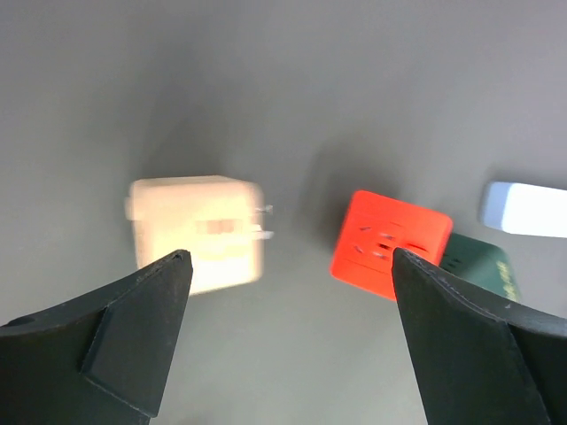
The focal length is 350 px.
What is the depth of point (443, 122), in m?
0.29
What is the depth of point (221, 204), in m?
0.18
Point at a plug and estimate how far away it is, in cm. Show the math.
Position in the image: (381, 225)
Edge pixels: (373, 293), (405, 203)
Span in pixels = √((405 − 373)² + (293 − 203)²) = 96 px
Physical span ≈ 5.9 cm
Depth = focal length × physical span / span in pixels = 350 × 5.9 / 96 = 21.5 cm
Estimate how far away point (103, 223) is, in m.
0.21
